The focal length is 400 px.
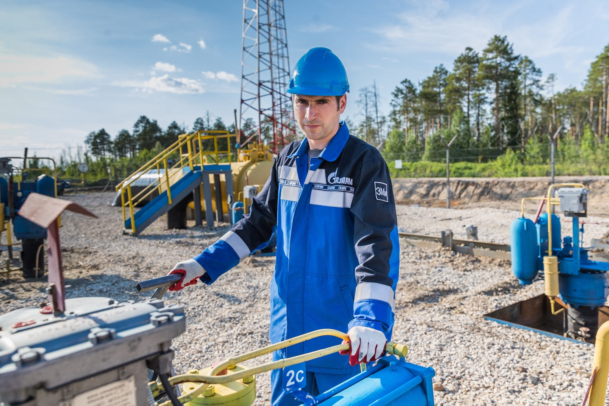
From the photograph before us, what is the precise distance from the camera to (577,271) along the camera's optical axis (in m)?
4.38

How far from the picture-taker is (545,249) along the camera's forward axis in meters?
4.77

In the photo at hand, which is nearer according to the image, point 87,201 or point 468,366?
point 468,366

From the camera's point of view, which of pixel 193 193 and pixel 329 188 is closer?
pixel 329 188

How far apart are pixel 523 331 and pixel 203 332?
10.7 feet

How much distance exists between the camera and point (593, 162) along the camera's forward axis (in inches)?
742

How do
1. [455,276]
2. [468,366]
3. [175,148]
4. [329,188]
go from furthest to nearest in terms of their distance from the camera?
[175,148] > [455,276] > [468,366] > [329,188]

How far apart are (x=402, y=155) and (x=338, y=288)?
80.8 feet

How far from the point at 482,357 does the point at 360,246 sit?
2579 millimetres

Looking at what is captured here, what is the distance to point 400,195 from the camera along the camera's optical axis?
68.0 feet

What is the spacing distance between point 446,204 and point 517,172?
6495 millimetres

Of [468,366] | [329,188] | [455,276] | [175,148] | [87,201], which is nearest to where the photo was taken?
[329,188]

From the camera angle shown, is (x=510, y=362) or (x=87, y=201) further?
(x=87, y=201)

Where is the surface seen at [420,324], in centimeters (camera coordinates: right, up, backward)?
(123, -129, -424)

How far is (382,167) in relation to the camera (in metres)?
1.73

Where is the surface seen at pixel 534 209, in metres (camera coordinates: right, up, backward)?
(7.78, -0.22, -13.57)

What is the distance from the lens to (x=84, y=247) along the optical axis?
9.43 meters

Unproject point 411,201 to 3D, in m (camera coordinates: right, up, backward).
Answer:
(5.08, 0.05, -19.05)

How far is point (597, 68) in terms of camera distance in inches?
1486

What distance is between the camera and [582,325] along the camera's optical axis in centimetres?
455

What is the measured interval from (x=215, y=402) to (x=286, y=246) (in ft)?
2.44

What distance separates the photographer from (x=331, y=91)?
5.99ft

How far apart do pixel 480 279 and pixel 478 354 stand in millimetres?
2523
